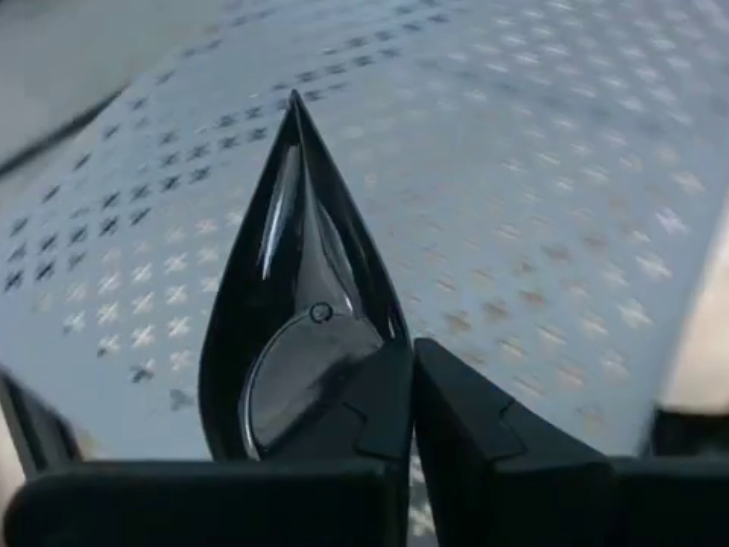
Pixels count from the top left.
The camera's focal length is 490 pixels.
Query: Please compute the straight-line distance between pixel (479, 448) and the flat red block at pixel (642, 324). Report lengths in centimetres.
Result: no flat red block in this image
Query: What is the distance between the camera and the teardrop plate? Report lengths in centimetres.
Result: 11.9 cm
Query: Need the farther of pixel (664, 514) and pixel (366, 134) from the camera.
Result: pixel (366, 134)
